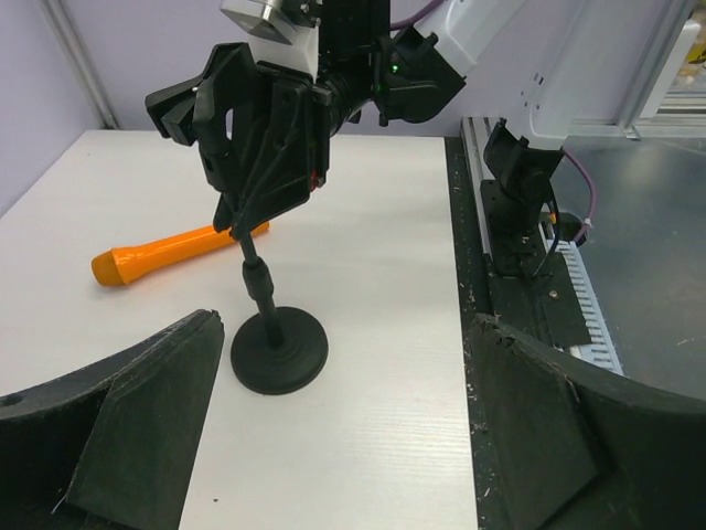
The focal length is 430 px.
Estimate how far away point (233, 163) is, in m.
0.303
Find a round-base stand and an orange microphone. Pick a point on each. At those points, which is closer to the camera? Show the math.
Round-base stand: at (270, 370), depth ≈ 46.1 cm
Orange microphone: at (116, 267), depth ≈ 53.6 cm
Depths: 46.1 < 53.6
Answer: round-base stand
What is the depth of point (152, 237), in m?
0.629
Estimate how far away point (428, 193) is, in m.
0.684
